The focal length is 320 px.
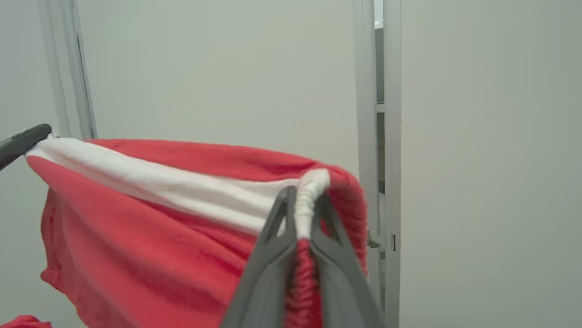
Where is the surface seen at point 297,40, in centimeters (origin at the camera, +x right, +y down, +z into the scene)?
(1.5, -26.2, 69.1)

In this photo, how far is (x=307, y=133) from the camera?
2.333ft

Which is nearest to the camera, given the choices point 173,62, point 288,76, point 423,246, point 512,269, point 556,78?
point 556,78

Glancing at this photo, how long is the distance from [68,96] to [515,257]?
1.28 metres

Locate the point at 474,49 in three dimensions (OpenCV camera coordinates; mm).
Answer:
(301, -187, 527)

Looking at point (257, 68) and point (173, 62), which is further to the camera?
point (173, 62)

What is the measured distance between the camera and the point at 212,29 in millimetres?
802

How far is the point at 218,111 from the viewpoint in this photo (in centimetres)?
83.2

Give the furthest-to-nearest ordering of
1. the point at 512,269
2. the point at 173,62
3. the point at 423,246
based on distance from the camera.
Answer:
the point at 173,62 > the point at 423,246 > the point at 512,269

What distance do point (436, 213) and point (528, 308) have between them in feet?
0.69

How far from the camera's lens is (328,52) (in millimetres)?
661

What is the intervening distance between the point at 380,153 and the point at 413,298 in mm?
299

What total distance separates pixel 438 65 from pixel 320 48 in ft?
0.77

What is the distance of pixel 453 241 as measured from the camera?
582mm

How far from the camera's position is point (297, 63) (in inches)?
27.51

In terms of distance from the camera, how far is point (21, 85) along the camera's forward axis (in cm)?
94.3

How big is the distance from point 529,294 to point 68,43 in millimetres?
1358

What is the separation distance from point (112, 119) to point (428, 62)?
0.96 meters

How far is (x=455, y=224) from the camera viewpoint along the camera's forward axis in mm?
578

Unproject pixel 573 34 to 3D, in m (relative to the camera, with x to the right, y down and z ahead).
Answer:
(0.410, -0.187, 0.455)

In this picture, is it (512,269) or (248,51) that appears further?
(248,51)

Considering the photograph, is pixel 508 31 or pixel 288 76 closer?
pixel 508 31

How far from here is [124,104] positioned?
39.54 inches
